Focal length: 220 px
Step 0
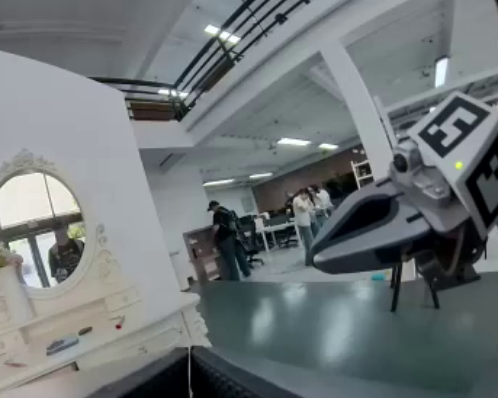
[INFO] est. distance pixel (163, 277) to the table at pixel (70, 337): 61.9 cm
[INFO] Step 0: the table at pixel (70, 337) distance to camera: 47.9 cm
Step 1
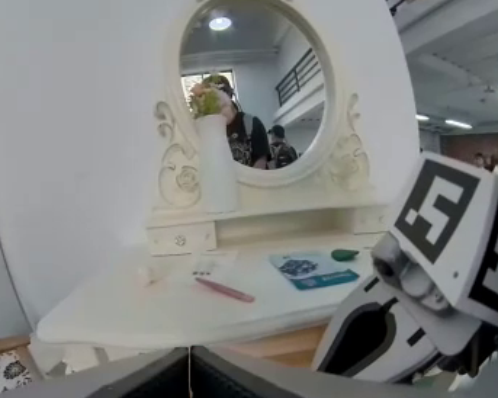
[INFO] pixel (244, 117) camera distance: 67.4 cm
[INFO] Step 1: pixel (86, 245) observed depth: 57.6 cm
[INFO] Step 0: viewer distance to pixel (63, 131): 88.1 cm
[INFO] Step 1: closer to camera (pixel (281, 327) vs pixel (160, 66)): Pixel (281, 327)
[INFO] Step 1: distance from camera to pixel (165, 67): 57.0 cm
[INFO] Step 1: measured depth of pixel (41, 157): 52.6 cm
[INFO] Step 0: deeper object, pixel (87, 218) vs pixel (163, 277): Pixel (163, 277)
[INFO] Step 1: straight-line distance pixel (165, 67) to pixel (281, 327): 68.3 cm
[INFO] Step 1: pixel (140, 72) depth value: 56.8 cm
